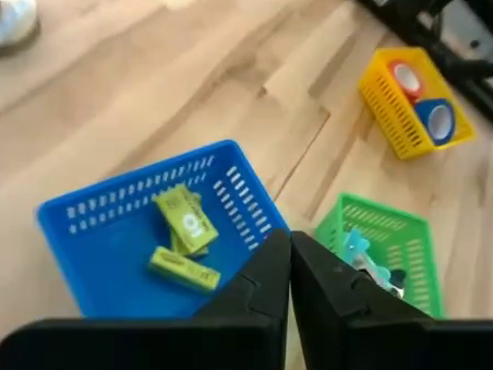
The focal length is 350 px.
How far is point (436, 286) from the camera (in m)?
0.326
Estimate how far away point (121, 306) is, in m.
0.261
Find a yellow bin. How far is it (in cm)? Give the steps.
Pixel: (409, 102)
Edges: (377, 48), (439, 148)
Size in pixels = sqrt((439 - 377)^2 + (148 - 48)^2) = 118 px
True size: about 15.8 cm
Distance from the camera = focal length * true size / size in pixels = 350 * 15.8 / 118 = 46.9 cm
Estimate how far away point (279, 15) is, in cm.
51.7
